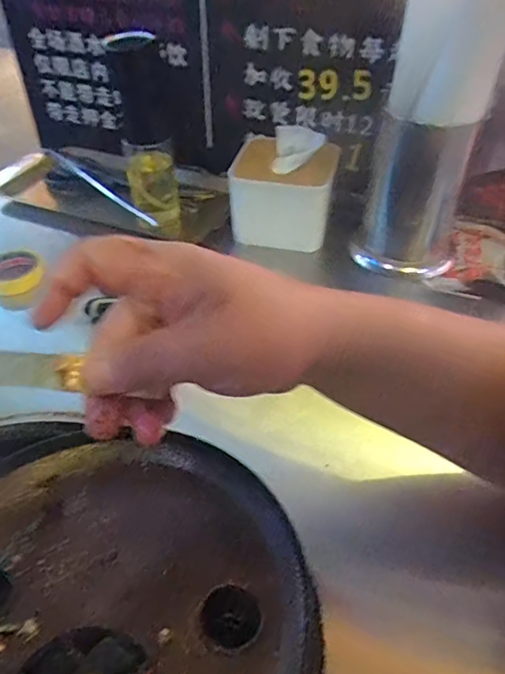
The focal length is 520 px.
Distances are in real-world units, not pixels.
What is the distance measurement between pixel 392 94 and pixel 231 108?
197mm

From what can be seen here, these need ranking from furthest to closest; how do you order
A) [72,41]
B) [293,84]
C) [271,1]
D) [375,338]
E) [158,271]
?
[72,41] → [293,84] → [271,1] → [375,338] → [158,271]

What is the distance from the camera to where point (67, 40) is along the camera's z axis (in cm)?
66.7

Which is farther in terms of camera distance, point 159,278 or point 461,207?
point 461,207

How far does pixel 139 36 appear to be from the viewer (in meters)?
0.522

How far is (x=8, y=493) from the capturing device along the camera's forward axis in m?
0.331

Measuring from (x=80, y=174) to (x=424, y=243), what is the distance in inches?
17.11

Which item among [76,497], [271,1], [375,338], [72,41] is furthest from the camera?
[72,41]

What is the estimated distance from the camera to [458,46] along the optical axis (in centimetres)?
49.2

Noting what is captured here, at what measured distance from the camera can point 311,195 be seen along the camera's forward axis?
543 millimetres

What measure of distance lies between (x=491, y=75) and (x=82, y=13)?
1.574 ft

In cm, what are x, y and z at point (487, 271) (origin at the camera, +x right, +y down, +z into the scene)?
(26.1, -7.3, 58.2)

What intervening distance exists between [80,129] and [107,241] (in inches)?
23.13

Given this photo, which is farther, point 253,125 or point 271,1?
point 253,125

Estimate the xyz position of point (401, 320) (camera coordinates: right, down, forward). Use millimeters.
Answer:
(78, -8, 275)

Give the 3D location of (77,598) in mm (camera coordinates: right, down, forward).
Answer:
(-98, 146, 293)

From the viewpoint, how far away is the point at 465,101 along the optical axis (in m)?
0.632

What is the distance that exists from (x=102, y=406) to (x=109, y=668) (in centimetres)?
13.9

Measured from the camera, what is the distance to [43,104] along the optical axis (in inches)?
29.30

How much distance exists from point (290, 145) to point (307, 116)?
6.4cm

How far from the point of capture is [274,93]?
0.620 meters

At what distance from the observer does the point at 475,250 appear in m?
0.618
